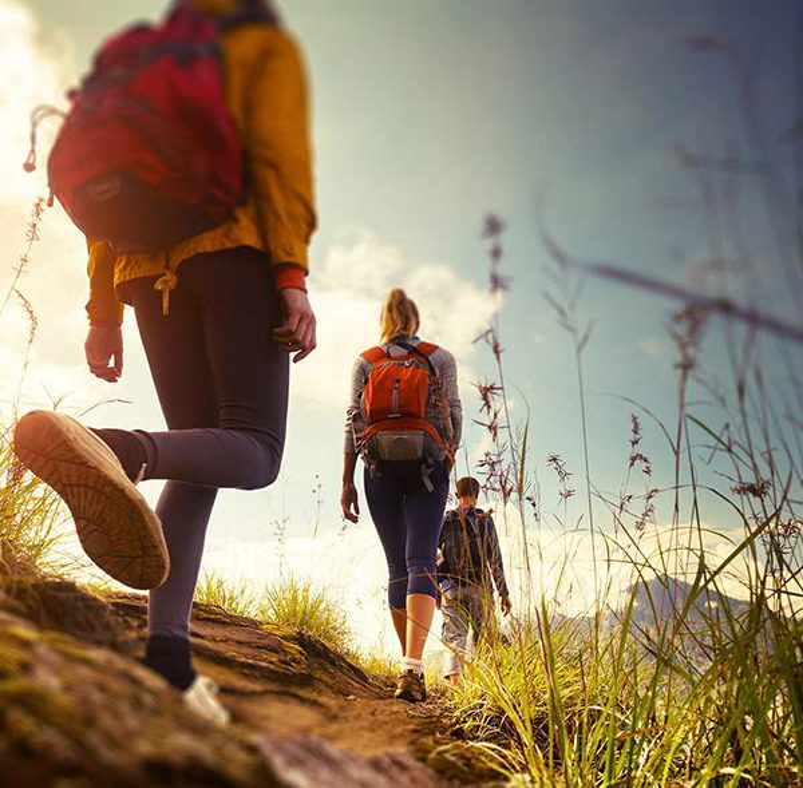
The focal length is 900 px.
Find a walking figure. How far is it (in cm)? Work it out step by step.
Location: (404, 468)
Edge pixels: (396, 288), (412, 701)
Span in the image = √((412 - 396)² + (701 - 288)²) = 413 px
Actual span ≈ 172.4 cm
Distance = focal length × actual span / span in the image = 900 × 172.4 / 413 = 375.7 cm
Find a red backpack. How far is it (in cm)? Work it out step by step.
Location: (403, 407)
Edge pixels: (400, 343), (404, 459)
Span in the image = √((404 - 400)² + (459 - 343)²) = 116 px
Actual span ≈ 48.6 cm
Distance = focal length × actual span / span in the image = 900 × 48.6 / 116 = 377.1 cm
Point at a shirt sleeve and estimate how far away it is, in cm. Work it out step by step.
Location: (283, 153)
Edge pixels: (277, 35), (288, 273)
Span in the image = √((288 - 277)² + (273 - 35)²) = 238 px
Actual span ≈ 56.1 cm
Distance = focal length × actual span / span in the image = 900 × 56.1 / 238 = 212.1 cm
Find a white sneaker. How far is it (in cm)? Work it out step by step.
Location: (206, 701)
Edge pixels: (193, 681), (225, 724)
Span in the image = √((225 - 193)² + (724 - 681)²) = 54 px
Actual span ≈ 10.6 cm
Distance = focal length × actual span / span in the image = 900 × 10.6 / 54 = 176.7 cm
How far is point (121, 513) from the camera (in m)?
2.085
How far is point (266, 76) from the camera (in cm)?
200.6
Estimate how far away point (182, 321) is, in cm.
237.0
